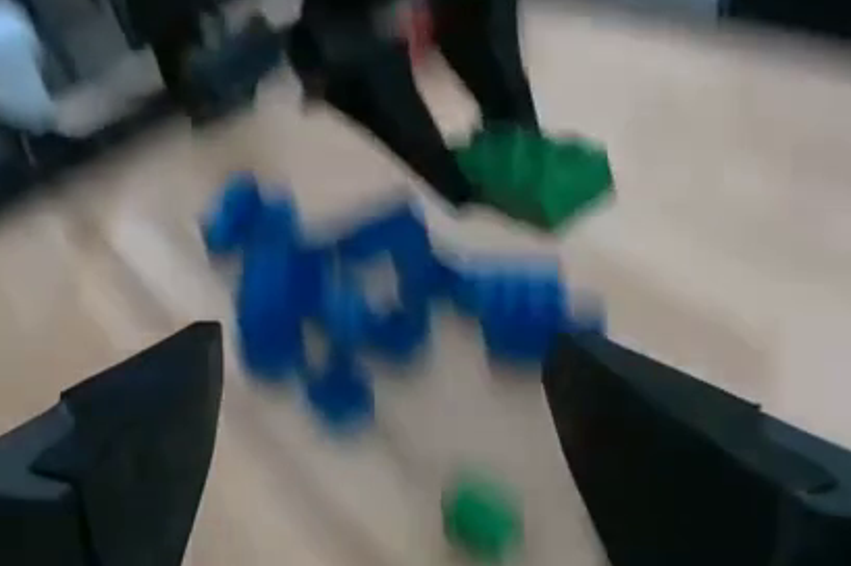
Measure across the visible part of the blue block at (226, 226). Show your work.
Real size ≈ 7.1 cm
Edges: (210, 252), (257, 181)
Apparent size = √((257 - 210)² + (252 - 181)²) = 85 px
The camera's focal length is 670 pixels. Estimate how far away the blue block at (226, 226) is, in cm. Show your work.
Depth = focal length × real size / apparent size = 670 × 7.1 / 85 = 56.0 cm
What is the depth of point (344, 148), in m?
0.608
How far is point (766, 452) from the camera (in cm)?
6.4
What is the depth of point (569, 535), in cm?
31.4
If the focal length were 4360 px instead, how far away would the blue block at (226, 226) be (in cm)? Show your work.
Depth = focal length × real size / apparent size = 4360 × 7.1 / 85 = 364.2 cm
